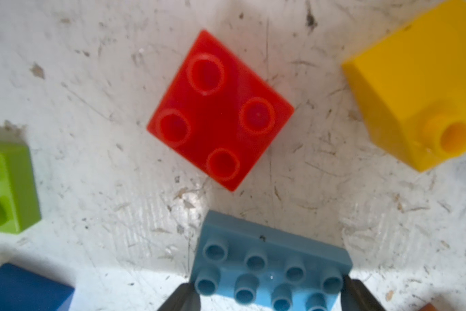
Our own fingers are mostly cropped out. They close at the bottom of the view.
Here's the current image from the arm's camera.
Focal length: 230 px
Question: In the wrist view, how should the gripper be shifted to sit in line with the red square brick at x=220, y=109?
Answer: Shift 14 mm left and 72 mm up.

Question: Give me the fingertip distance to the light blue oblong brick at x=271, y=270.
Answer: 12 mm from the fingertips.

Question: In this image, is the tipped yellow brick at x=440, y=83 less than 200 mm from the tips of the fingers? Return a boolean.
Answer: true

